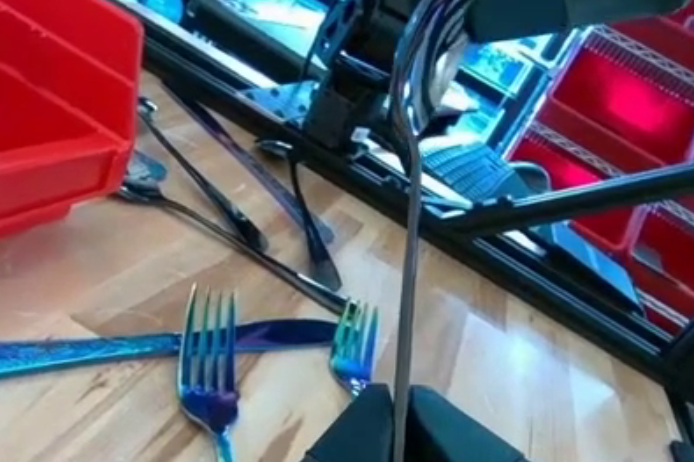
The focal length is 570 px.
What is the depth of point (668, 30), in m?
1.92
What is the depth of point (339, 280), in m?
0.36
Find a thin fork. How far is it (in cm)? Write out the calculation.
Location: (208, 383)
Opposite edges: (182, 404), (236, 403)
Span in the image = √((236 - 182)² + (404 - 403)²) = 54 px
True span ≈ 2.3 cm
Distance = focal length × true span / span in the image = 570 × 2.3 / 54 = 24.3 cm
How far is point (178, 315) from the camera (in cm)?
27.3
